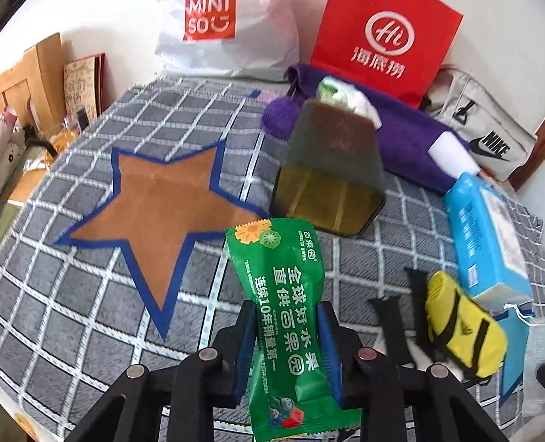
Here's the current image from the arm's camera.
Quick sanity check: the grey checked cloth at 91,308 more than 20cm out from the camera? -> No.
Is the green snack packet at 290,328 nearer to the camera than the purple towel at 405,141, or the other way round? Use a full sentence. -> Between the green snack packet at 290,328 and the purple towel at 405,141, the nearer to the camera turns out to be the green snack packet.
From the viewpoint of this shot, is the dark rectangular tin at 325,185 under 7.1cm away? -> No.
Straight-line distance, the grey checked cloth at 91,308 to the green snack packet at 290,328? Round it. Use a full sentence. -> The grey checked cloth at 91,308 and the green snack packet at 290,328 are 14cm apart.
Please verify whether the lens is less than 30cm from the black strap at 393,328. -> Yes.
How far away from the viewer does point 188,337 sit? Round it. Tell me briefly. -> Point 188,337 has a depth from the camera of 13cm.
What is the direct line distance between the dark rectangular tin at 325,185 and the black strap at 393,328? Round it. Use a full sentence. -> A straight line from the dark rectangular tin at 325,185 to the black strap at 393,328 would be 12cm long.
